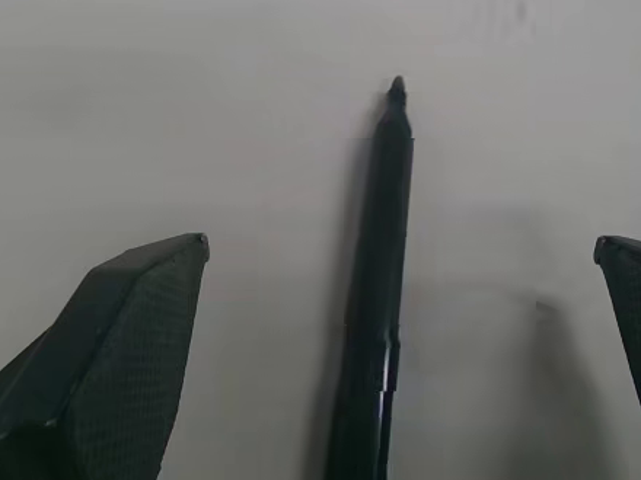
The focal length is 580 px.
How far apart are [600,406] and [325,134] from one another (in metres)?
0.075

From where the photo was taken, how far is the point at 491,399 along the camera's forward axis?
97 mm

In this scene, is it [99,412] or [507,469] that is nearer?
[99,412]

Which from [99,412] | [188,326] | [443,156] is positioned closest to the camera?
[99,412]

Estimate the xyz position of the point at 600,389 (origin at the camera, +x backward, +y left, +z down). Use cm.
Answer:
(-9.7, -4.8, 2.6)

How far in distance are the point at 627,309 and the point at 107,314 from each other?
0.244 feet

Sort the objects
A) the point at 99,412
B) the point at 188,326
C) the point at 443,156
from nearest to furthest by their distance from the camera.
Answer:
the point at 99,412 → the point at 188,326 → the point at 443,156

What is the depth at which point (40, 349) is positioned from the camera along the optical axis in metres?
0.065

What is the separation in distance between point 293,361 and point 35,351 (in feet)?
0.147

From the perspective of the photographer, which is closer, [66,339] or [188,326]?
[66,339]

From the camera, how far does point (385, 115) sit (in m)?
0.123

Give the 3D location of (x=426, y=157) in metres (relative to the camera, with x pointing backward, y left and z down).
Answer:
(-0.121, -0.023, -0.018)

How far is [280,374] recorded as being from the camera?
9.9cm

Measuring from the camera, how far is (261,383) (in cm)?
9.8

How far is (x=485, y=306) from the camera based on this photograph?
0.344 feet

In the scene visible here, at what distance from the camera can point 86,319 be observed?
0.068m

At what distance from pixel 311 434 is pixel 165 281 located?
35 mm

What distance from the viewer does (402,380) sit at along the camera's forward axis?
0.098 meters

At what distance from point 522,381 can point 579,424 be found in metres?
0.011

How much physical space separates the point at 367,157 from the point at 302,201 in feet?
0.058

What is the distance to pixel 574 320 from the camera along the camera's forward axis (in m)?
0.103

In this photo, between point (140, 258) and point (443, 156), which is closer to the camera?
point (140, 258)

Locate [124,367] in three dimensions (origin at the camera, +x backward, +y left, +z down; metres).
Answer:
(-0.068, 0.023, 0.015)
